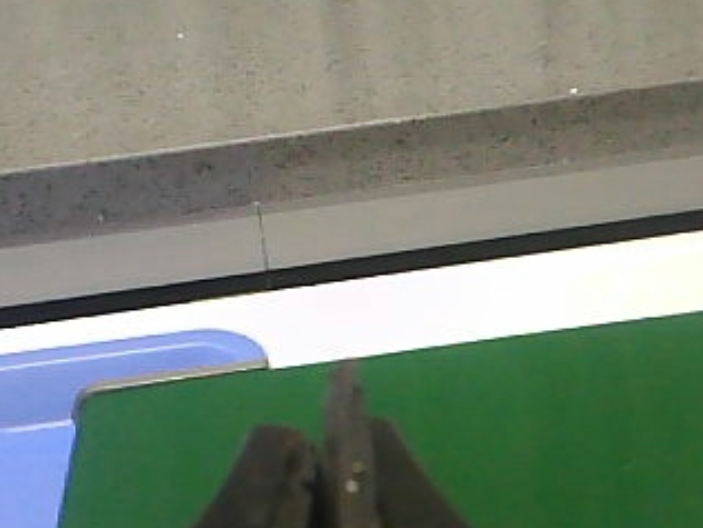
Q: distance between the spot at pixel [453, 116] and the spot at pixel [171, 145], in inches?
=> approx 6 inches
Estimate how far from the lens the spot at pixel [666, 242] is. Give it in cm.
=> About 63 centimeters from the camera.
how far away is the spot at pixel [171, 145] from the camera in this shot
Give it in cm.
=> The depth is 58 centimeters.
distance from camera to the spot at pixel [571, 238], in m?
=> It's 0.63 meters away.
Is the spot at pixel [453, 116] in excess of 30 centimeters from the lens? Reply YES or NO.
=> YES.
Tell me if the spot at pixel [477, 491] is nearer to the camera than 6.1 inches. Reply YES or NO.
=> NO.
